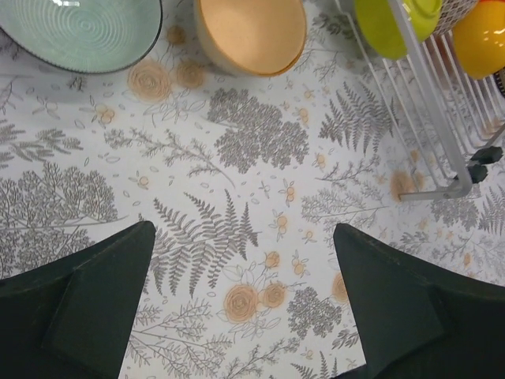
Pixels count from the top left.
Which side should I shove the pale mint bowl seen at (x=80, y=35) from, left or right, so it slides out of the frame across the closer side edge?
Answer: Right
Where would you grab the pale mint bowl seen at (x=80, y=35), its right or left side, to pull it in toward the middle of the image?
Answer: Right
